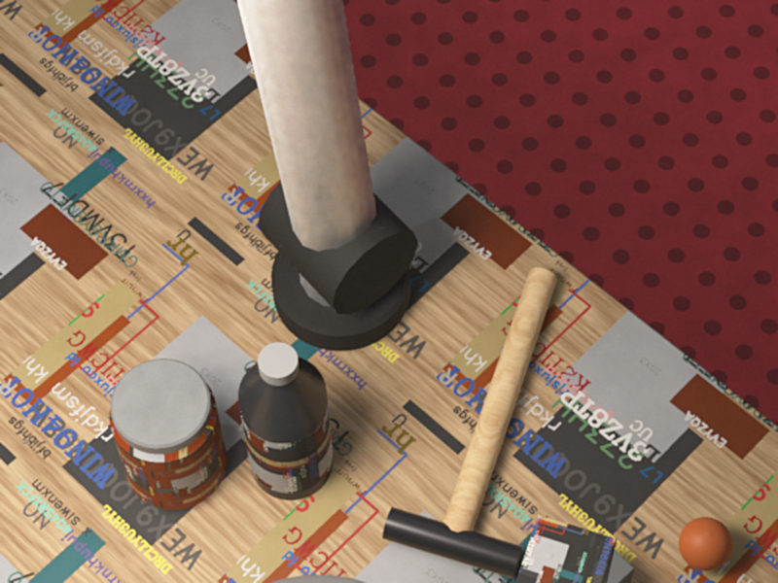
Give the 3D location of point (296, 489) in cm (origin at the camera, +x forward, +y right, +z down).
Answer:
(156.6, -7.5, 16.1)

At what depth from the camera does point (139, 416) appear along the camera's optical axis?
1492 millimetres

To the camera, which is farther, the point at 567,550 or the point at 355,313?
the point at 355,313

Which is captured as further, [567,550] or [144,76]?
[144,76]

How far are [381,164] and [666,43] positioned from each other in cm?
114.0

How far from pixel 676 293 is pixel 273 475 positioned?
3.759 feet

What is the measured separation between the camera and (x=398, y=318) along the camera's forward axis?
1651 millimetres

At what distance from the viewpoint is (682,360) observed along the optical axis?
1.64 metres

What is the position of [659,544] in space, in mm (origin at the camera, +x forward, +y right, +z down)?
(1561, 219, 205)

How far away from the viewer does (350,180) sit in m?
1.47

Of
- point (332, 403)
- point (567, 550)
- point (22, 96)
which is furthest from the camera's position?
point (22, 96)

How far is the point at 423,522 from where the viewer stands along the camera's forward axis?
1546 mm

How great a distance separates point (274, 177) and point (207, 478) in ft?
1.05

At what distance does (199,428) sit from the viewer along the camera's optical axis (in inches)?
58.61

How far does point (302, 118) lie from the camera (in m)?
1.37

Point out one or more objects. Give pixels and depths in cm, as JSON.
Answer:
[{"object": "hammer", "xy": [482, 452], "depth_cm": 157.6}, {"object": "bottle", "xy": [286, 424], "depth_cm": 147.0}]

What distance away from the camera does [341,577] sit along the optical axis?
1.53m

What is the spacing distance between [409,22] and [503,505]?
135.5 cm
